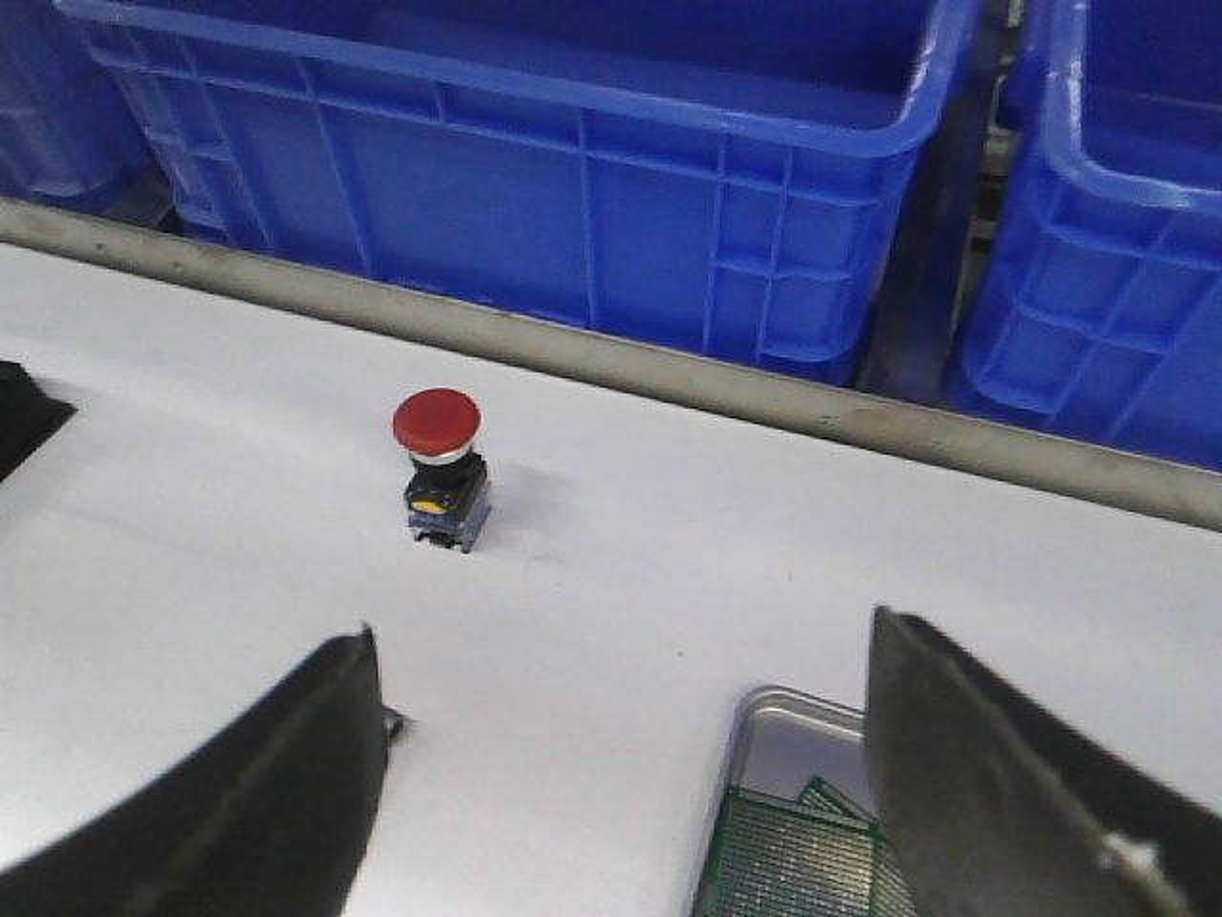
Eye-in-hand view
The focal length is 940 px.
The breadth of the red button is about 0.04 meters.
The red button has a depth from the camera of 0.41 meters.
